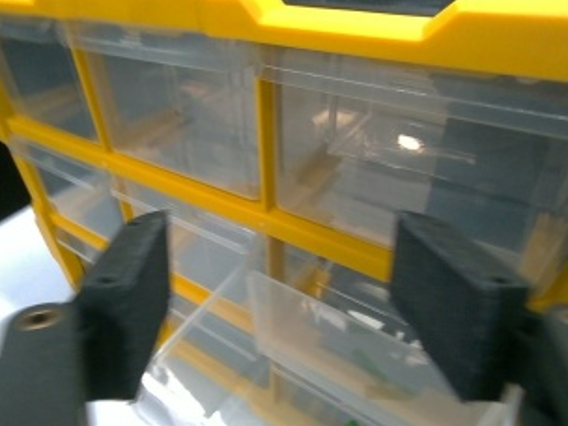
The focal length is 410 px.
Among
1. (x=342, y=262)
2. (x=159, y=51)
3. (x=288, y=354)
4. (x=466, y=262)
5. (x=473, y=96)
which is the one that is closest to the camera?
(x=466, y=262)

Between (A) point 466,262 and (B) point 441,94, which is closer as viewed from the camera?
(A) point 466,262

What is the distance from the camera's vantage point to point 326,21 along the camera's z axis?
0.411 feet

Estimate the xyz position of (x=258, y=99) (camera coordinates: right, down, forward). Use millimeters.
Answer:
(-10, -45, 162)

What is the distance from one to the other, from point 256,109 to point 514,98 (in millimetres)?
92

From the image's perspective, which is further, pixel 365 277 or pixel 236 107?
pixel 365 277

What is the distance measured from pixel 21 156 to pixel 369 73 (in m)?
0.297

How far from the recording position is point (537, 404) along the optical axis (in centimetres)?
7.4

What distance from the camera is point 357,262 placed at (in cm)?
18.1

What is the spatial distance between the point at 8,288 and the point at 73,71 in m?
0.334

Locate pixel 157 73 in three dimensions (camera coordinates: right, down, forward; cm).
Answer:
(-6.1, -6.8, 19.2)

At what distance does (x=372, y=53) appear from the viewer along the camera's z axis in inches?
4.69

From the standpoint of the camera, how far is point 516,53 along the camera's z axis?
10.2 centimetres

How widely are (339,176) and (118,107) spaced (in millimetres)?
134

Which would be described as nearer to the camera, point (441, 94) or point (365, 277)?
point (441, 94)

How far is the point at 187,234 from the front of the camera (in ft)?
0.825

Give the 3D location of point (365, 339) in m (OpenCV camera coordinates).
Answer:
(0.036, 0.056, 0.184)

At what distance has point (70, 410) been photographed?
4.7cm

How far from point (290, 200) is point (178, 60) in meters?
0.078

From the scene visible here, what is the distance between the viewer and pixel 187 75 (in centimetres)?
18.2

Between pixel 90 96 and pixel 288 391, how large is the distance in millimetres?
239

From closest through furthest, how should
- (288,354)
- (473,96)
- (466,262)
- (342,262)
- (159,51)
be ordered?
(466,262) → (473,96) → (159,51) → (342,262) → (288,354)

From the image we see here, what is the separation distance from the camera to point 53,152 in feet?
0.923
